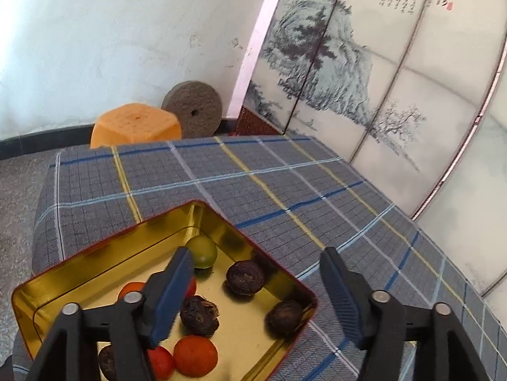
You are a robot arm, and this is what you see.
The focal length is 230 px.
Q: The gold tin located at (91, 278) would vanish from the frame earliest under a pan in which direction, left or right?
A: right
Q: If the picture were reflected across its vertical centre line, is the red fruit located at (162, 362) then to the right or left of the dark wrinkled fruit located at (246, 278)?
A: right
Q: Working left-to-right across the frame, which of the dark wrinkled fruit located at (246, 278) and the red fruit located at (162, 362) gets handled last, the dark wrinkled fruit located at (246, 278) or the red fruit located at (162, 362)?
A: the dark wrinkled fruit
Q: Using a heat-style depth colormap where near is light and far is dark, would the red fruit located at (162, 362) or the dark wrinkled fruit located at (246, 278) be the darker patch? Answer the dark wrinkled fruit located at (246, 278) or the red fruit located at (162, 362).
A: the dark wrinkled fruit
